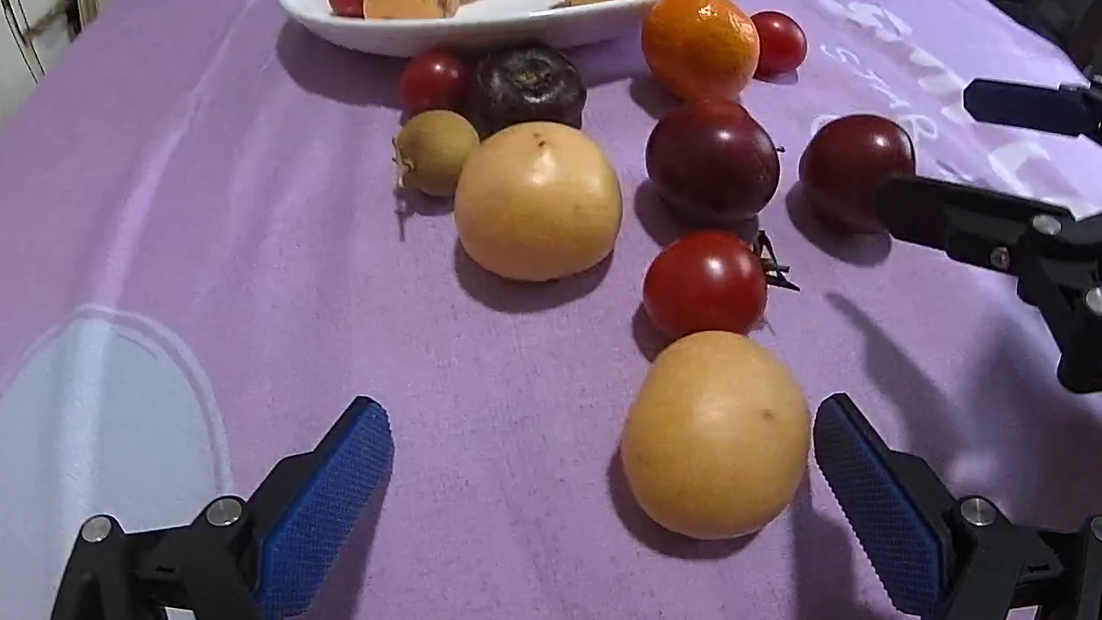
Input: Suppose the image were accidentally flipped horizontally. Would the red tomato at (x=704, y=283) then show up to the left or right of the large yellow fruit at (x=538, y=199)?
[a] left
[b] right
Output: [a] left
Input: With x set to the large yellow fruit at (x=538, y=199)'s center column, would img[:, x:] contain the red tomato at (x=704, y=283)'s center?
[a] yes
[b] no
Output: [a] yes
